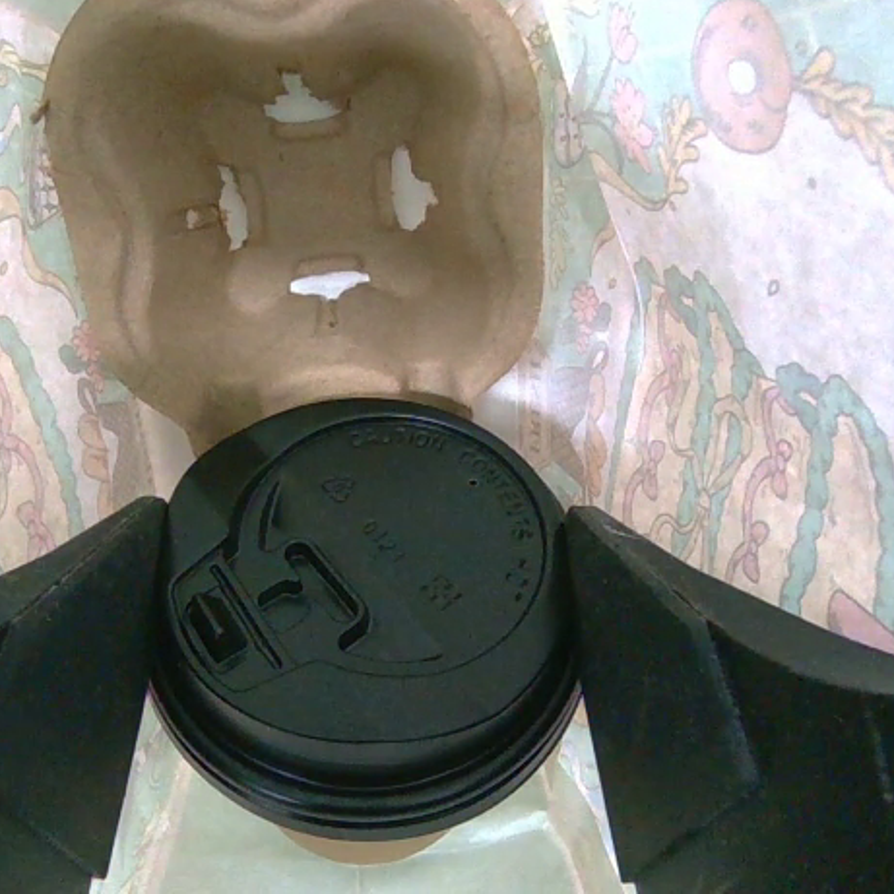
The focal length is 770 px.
depth to the black lid: 4.5in
the black lid width estimate: 2.6in
